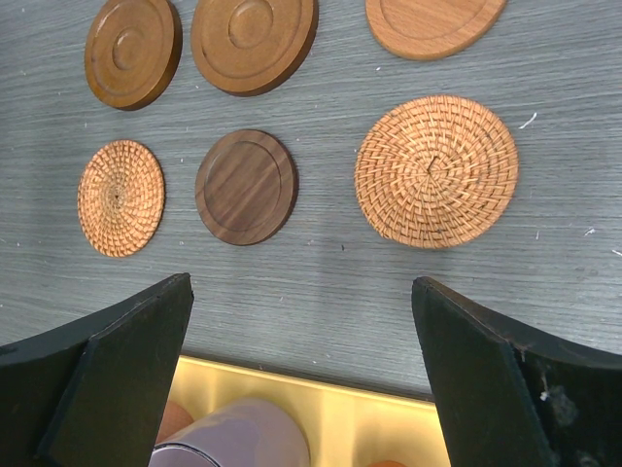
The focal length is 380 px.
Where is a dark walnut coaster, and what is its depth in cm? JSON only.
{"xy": [247, 177], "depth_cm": 29.2}
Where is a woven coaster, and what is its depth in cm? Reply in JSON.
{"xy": [437, 169], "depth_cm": 23.9}
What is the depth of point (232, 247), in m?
0.302
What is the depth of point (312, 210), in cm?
27.7
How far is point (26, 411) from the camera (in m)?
0.063
